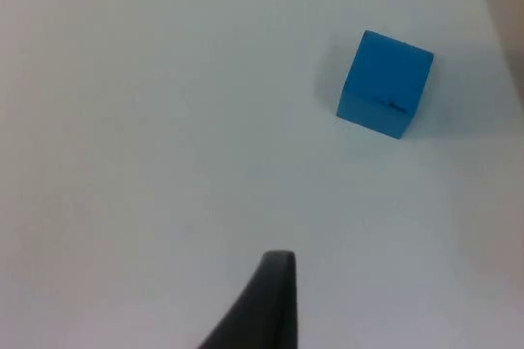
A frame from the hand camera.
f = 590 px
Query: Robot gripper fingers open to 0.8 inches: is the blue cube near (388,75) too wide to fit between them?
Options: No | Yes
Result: Yes
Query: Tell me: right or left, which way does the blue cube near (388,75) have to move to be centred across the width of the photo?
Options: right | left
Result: left
